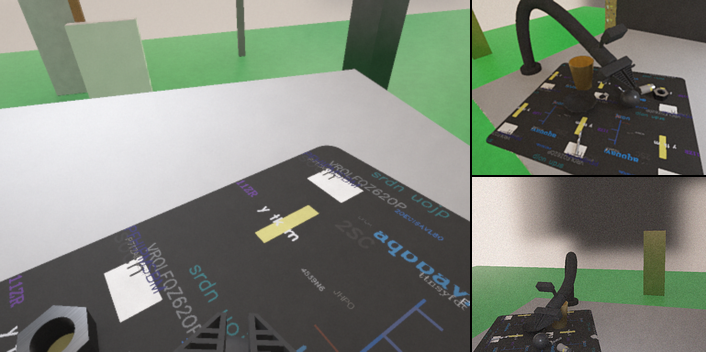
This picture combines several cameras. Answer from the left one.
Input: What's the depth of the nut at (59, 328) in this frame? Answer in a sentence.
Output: The nut at (59, 328) sits 19.8 cm from the camera.
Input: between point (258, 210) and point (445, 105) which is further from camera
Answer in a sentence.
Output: Of the pair point (258, 210) and point (445, 105), the one farther out is point (445, 105).
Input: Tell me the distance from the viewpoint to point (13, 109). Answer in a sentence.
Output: Point (13, 109) is at a depth of 50.9 cm.
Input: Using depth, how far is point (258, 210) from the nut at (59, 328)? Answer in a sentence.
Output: The distance separating point (258, 210) and the nut at (59, 328) is roughly 17.3 cm.
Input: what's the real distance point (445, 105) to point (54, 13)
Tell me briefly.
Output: Straight-line distance, point (445, 105) to point (54, 13): 283.7 cm.
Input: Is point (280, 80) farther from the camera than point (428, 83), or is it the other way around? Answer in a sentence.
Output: Between point (428, 83) and point (280, 80), the one that lies farther from the camera is point (428, 83).
